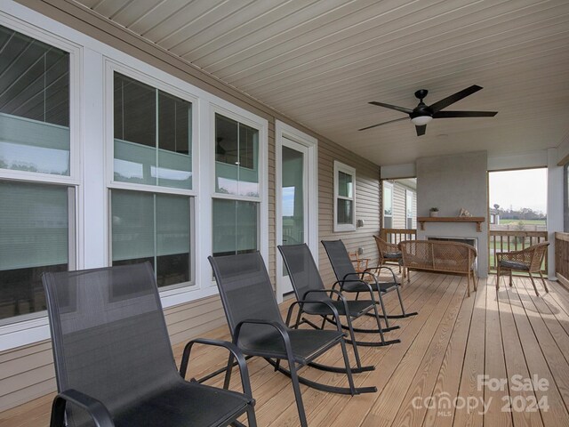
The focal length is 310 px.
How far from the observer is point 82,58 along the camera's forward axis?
2305mm

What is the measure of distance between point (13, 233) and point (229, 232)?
1990 mm

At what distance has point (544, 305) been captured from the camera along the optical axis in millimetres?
4301

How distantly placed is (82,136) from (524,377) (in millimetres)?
3774

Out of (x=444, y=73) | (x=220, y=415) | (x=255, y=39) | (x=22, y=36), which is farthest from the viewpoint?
(x=444, y=73)

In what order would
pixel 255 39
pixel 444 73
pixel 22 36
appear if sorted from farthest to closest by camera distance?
pixel 444 73
pixel 255 39
pixel 22 36

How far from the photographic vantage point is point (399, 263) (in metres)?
6.60

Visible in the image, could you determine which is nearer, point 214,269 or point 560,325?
point 214,269

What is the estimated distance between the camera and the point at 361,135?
566 centimetres

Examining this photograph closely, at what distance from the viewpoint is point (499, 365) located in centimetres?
254

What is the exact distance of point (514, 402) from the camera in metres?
2.03

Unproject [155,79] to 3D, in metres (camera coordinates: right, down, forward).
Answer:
(-1.19, -1.23, 2.84)

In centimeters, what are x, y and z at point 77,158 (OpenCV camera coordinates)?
(-151, -40, 227)

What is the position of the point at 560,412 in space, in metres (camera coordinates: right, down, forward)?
(1.71, 1.23, 1.92)

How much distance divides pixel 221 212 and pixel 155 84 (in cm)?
144

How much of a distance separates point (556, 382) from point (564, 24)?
9.05ft

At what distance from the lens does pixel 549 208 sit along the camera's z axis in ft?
20.3

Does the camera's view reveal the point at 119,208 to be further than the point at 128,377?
Yes

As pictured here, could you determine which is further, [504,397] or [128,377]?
[504,397]

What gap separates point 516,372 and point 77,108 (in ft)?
12.8

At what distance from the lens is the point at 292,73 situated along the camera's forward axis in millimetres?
3340

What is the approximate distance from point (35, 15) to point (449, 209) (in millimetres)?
7500

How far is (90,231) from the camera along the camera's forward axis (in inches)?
91.4
